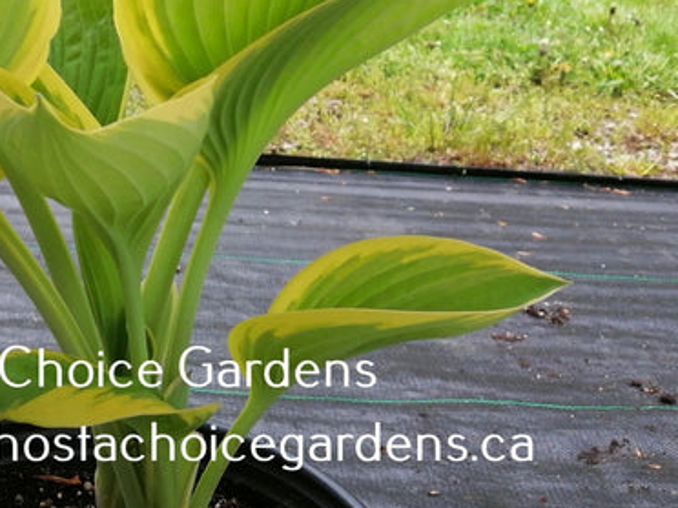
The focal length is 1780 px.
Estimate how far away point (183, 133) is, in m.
0.450
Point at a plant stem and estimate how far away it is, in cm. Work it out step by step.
Position in the image: (194, 290)
Opposite edges: (170, 401), (221, 186)
Size in pixels = √((221 - 170)² + (401 - 186)²) = 221 px
Actual size ≈ 7.0 cm
Distance from the camera = focal length × actual size / size in pixels = 1780 × 7.0 / 221 = 56.4 cm
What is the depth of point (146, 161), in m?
0.457
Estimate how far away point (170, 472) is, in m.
0.562
